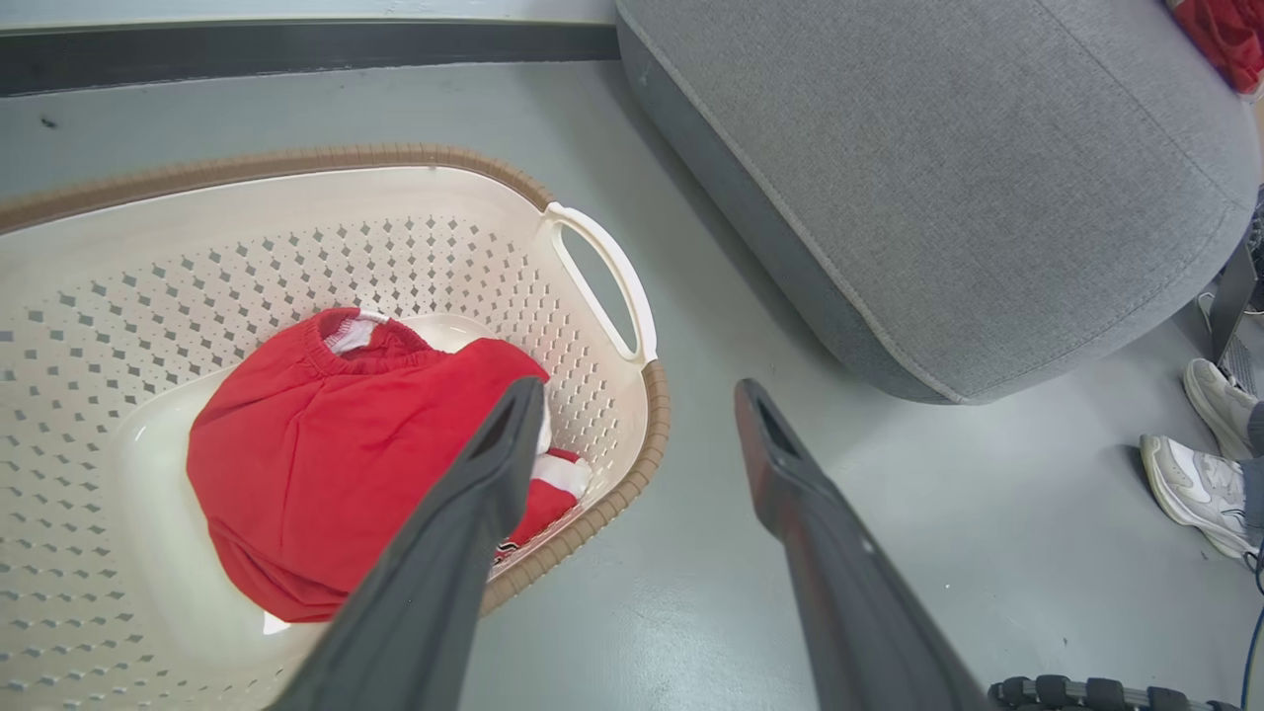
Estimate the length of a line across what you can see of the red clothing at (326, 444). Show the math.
True size: about 17.1 cm
Endpoints: (221, 561), (421, 340)
Size in pixels = sqrt((421 - 221)^2 + (561 - 340)^2) = 298 px
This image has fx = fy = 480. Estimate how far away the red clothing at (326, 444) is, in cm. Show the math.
Depth = focal length * true size / size in pixels = 480 * 17.1 / 298 = 27.5 cm
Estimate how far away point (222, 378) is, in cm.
28.6
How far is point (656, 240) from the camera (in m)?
0.505
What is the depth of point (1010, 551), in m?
0.511
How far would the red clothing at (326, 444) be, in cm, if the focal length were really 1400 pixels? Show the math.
Depth = focal length * true size / size in pixels = 1400 * 17.1 / 298 = 80.3 cm
